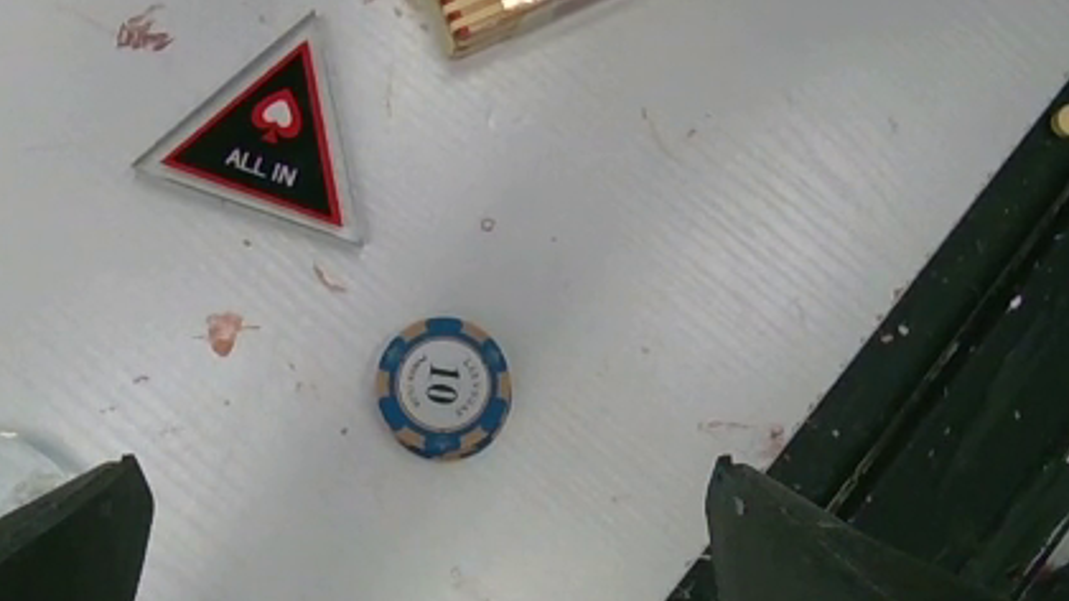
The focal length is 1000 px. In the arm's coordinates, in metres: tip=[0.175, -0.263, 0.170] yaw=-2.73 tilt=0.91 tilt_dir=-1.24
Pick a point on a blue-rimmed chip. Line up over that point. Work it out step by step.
Blue-rimmed chip: pixel (441, 375)
Where the gripper would land: (395, 444)
Gap right in the picture ~ 0.014 m
Gap up in the picture ~ 0.021 m
Picture right, in the arm's axes = (cos(yaw), sin(yaw)) = (cos(-2.73), sin(-2.73)) = (-0.916, -0.400)
Picture up, in the arm's axes = (-sin(yaw), cos(yaw)) = (0.400, -0.916)
Move = gap right * picture right + gap up * picture up = 0.014 * (-0.916, -0.400) + 0.021 * (0.400, -0.916) = (-0.004, -0.025) m
New position = tip + move = (0.175, -0.263) + (-0.004, -0.025) = (0.171, -0.288) m
Distance to move = sqrt((-0.004)**2 + (-0.025)**2) = 0.025 m
Lined up already (within 0.02 m)? 0.025 >= 0.02, so no
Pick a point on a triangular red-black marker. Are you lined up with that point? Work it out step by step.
Triangular red-black marker: pixel (260, 146)
Where the gripper would land: (395, 444)
Gap right in the picture ~ -0.040 m
Gap up in the picture ~ 0.087 m
Picture right, in the arm's axes = (cos(yaw), sin(yaw)) = (cos(-2.73), sin(-2.73)) = (-0.916, -0.400)
Picture up, in the arm's axes = (-sin(yaw), cos(yaw)) = (0.400, -0.916)
Move = gap right * picture right + gap up * picture up = -0.040 * (-0.916, -0.400) + 0.087 * (0.400, -0.916) = (0.071, -0.064) m
New position = tip + move = (0.175, -0.263) + (0.071, -0.064) = (0.246, -0.327) m
Distance to move = sqrt(0.071**2 + (-0.064)**2) = 0.096 m
Lined up (within 0.02 m)? 0.096 >= 0.02, so no
